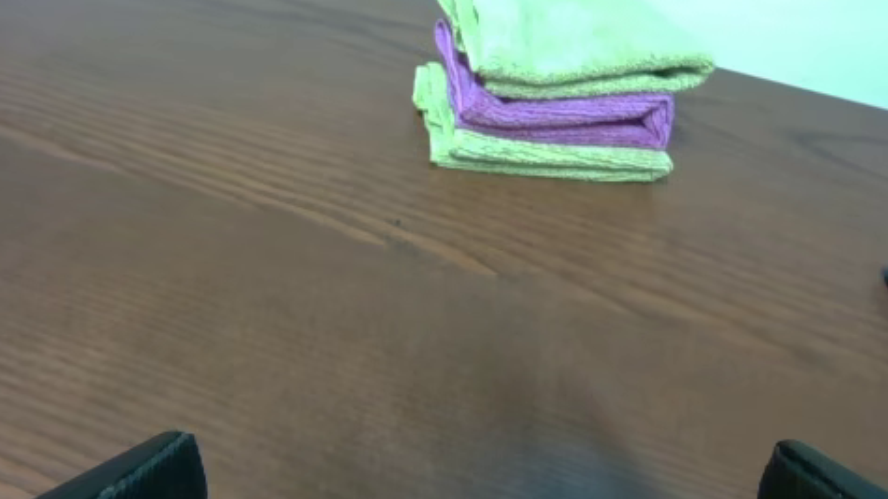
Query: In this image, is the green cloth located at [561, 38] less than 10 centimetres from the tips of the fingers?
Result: no
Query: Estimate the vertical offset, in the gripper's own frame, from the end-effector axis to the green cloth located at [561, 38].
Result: up: 2.9 centimetres
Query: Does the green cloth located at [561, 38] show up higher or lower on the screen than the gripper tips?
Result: higher
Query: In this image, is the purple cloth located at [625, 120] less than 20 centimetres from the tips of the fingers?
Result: no
